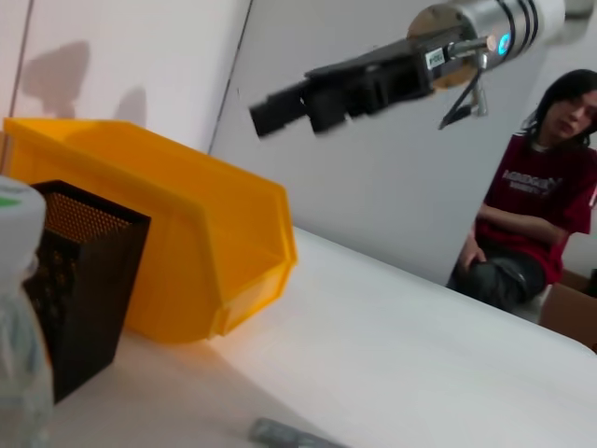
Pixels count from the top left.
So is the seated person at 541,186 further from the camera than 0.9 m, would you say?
yes
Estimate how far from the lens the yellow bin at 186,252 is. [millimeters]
I'd estimate 388 mm.
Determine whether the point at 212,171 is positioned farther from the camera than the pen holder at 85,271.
yes
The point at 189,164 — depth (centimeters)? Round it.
Roughly 52 cm.
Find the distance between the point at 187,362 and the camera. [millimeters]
The point at 187,362 sits about 413 mm away.
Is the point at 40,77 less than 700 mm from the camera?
yes
